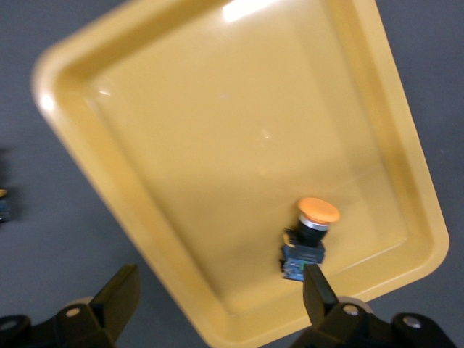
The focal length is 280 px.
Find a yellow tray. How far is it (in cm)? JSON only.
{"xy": [205, 114], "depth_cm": 25.1}
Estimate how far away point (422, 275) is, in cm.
27.3
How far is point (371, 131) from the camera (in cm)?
25.9
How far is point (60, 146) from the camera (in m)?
0.260
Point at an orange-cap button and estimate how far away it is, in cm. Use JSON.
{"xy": [316, 209], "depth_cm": 25.9}
